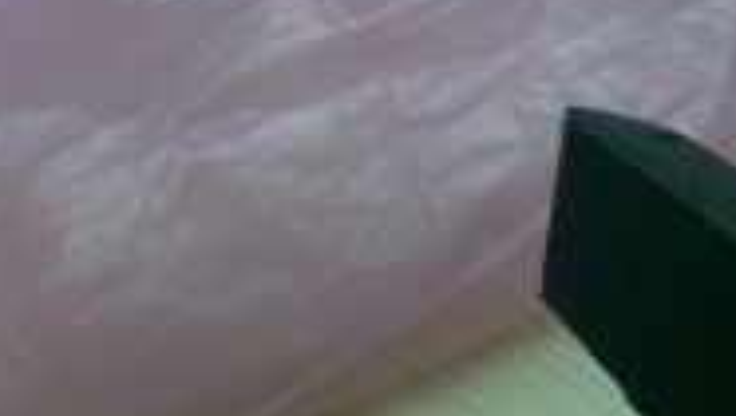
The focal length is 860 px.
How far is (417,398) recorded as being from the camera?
0.471ft

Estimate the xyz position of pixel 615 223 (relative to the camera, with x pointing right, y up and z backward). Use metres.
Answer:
(0.023, -0.001, -0.091)

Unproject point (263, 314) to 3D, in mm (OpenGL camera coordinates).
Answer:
(-17, -17, -139)

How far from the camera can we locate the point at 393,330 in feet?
0.472

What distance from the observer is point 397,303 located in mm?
143

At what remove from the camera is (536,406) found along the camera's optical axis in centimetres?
14.7

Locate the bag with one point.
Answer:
[334,25]

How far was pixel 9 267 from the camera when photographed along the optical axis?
131 millimetres

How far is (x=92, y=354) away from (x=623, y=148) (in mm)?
85

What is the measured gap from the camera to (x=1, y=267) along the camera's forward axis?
13.1 cm

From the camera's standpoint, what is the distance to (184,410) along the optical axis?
0.442 ft

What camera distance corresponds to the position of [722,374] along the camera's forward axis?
80mm
